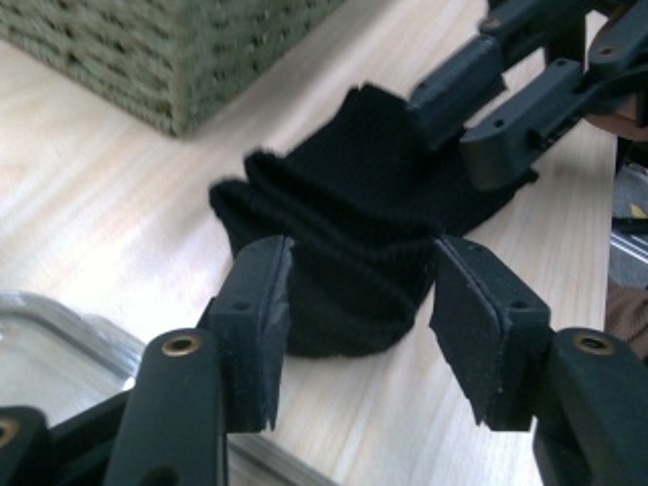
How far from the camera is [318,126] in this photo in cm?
21.7

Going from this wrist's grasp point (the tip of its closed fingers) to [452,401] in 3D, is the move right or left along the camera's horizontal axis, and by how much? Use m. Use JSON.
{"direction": "right", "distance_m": 0.038}

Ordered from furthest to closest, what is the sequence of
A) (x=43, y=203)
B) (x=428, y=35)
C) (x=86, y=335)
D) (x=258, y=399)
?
(x=428, y=35)
(x=43, y=203)
(x=86, y=335)
(x=258, y=399)

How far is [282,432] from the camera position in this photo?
0.449ft

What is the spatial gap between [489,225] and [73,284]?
177 mm

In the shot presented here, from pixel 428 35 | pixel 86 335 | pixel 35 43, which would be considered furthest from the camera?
pixel 428 35

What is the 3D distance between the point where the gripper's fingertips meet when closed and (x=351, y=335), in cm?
2.8

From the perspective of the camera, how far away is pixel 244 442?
13.0 cm

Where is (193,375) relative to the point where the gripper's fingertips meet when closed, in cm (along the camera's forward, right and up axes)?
(-5.5, -2.6, -1.0)

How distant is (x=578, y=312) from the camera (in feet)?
0.648

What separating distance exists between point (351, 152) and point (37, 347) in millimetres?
143

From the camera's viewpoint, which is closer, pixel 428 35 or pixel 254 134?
pixel 254 134

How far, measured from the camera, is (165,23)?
0.148m

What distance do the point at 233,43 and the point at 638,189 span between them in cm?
163.2

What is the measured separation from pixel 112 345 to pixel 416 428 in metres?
0.103

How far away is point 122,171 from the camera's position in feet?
0.565

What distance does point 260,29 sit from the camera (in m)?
0.199

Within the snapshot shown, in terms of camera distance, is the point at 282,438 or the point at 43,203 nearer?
the point at 282,438

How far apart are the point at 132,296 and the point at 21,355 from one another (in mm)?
35

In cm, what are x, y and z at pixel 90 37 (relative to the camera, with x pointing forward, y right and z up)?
(16.8, -9.1, 8.0)

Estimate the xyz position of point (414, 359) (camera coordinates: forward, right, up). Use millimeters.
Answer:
(163, 33, -43)

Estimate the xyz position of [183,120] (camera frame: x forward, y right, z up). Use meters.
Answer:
(0.179, -0.058, 0.050)

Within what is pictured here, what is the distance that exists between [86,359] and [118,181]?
7.1 cm

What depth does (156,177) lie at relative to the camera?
0.175m

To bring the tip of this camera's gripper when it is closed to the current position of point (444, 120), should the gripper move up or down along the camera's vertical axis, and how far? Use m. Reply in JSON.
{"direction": "up", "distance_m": 0.048}

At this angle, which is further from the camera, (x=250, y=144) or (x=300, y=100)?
(x=300, y=100)

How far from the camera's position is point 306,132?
21.2 centimetres
